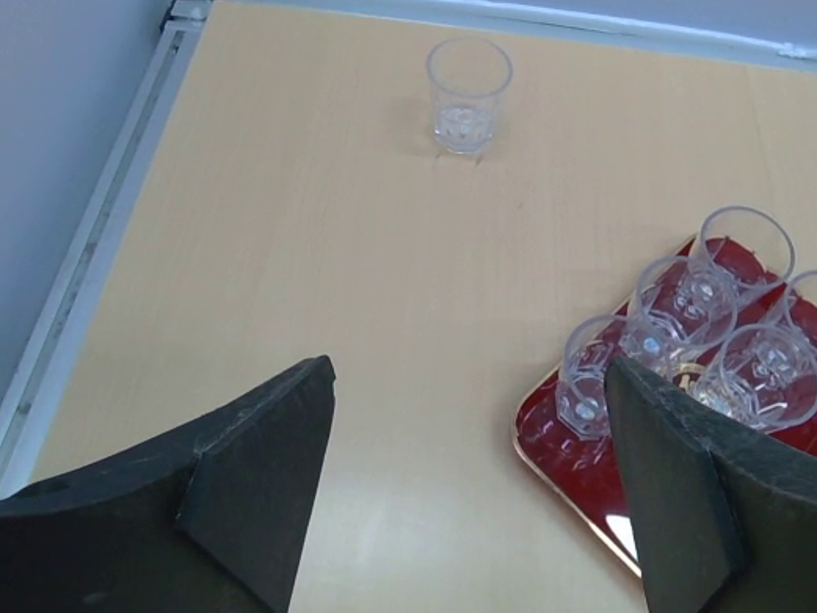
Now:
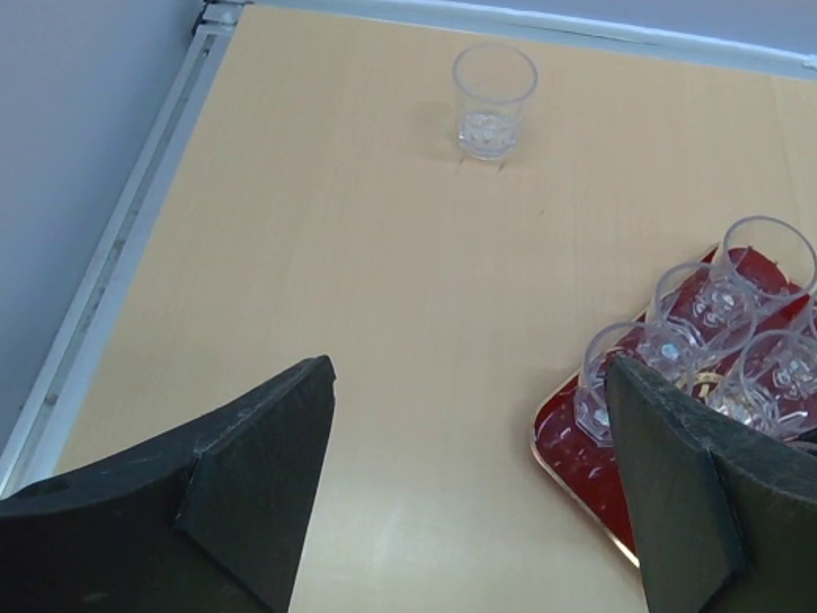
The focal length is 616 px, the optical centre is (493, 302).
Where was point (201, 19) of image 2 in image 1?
[169, 15]
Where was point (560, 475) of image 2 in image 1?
[543, 469]
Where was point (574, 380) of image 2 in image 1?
[555, 374]
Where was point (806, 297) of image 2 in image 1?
[783, 285]
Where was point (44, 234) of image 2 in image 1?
[12, 239]
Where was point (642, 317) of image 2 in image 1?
[622, 310]
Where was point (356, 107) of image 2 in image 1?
[331, 103]
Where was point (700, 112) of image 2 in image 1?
[676, 102]
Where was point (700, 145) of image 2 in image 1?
[677, 135]
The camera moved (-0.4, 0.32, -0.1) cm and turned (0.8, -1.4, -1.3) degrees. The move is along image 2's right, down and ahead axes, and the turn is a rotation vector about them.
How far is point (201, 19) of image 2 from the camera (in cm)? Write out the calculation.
Same point in image 1: (169, 15)
Lens distortion: small
Corrected for the turn = (169, 15) rotated by (-0.8, 1.4, 1.3) degrees = (196, 22)
Parallax in x = 196 - 201 = -5 px, too small to triangulate
Depth ≈ 58.4 cm
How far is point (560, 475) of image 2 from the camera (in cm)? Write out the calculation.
Same point in image 1: (543, 469)
Lens distortion: small
Corrected for the turn = (543, 469) rotated by (-0.8, 1.4, 1.3) degrees = (554, 480)
Parallax in x = 554 - 560 = -6 px, too small to triangulate
Depth ≈ 37.7 cm
